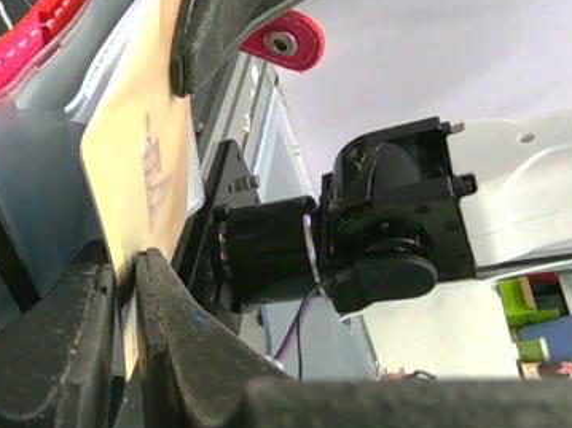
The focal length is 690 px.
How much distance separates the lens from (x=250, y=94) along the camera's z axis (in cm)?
60.1

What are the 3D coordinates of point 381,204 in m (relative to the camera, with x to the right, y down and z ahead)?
(0.047, -0.005, 0.375)

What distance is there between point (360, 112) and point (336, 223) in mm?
336

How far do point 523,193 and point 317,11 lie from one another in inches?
13.41

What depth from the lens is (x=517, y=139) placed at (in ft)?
1.24

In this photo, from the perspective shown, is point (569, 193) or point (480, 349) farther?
point (480, 349)

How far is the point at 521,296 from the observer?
3.24m

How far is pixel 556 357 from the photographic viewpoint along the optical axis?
3004 mm

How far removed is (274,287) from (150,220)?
269mm

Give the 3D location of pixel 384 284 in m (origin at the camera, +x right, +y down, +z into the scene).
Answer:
(0.049, 0.036, 0.380)

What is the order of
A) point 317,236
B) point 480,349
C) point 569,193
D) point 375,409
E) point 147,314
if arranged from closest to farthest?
1. point 375,409
2. point 147,314
3. point 569,193
4. point 317,236
5. point 480,349

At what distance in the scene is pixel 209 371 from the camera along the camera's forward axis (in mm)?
81

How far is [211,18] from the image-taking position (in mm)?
139

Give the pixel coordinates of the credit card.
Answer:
(141, 155)

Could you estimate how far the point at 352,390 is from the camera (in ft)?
0.12

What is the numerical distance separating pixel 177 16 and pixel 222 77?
40.6cm

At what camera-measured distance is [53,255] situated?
137 millimetres
